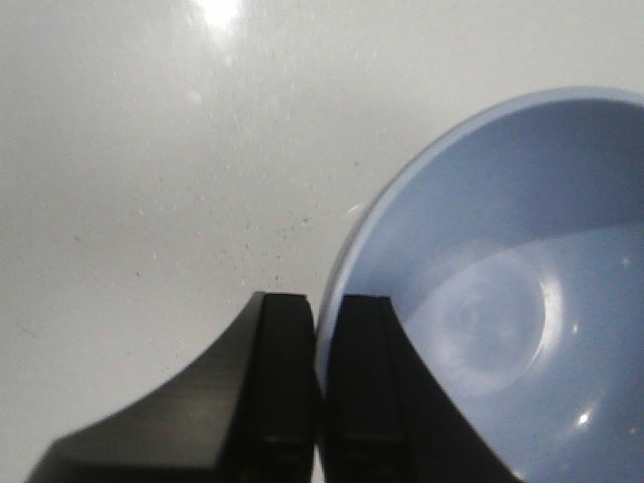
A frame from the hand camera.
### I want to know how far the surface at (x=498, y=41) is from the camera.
about 25.0 centimetres

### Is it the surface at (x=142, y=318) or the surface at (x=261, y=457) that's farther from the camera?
the surface at (x=142, y=318)

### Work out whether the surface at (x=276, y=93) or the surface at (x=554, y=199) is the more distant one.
the surface at (x=276, y=93)

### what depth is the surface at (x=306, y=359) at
about 9.0 centimetres

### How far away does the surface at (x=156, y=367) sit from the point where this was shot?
about 23.9 centimetres

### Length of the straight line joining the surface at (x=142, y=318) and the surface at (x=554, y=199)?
about 18.9 centimetres

